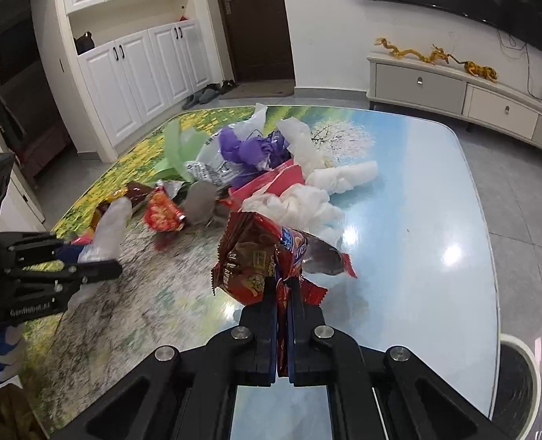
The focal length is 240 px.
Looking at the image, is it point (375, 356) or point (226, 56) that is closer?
point (375, 356)

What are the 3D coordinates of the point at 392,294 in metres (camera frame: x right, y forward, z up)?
(0.085, 0.150, -0.053)

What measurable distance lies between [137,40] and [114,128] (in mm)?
817

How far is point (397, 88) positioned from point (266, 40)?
1.635 meters

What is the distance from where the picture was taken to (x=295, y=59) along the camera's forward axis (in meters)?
1.594

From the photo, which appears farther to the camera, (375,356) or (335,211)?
(335,211)

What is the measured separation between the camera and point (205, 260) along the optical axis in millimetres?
202

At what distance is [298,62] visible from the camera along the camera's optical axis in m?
1.607

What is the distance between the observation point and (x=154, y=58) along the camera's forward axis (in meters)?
1.661

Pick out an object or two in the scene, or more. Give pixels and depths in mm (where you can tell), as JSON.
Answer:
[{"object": "red snack bag", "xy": [252, 257], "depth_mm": 113}, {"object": "dark round container", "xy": [517, 379]}]

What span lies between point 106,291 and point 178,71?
2489 mm

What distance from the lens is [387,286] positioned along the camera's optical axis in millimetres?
156

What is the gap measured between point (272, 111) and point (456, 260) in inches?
14.80

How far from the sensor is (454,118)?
129.6cm

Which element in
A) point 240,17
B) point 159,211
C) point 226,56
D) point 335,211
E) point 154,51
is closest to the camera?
point 335,211

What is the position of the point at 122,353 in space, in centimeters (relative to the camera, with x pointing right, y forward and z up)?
(-12.1, 14.7, -10.5)

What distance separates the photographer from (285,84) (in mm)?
2145

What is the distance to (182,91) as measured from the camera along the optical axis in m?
2.124
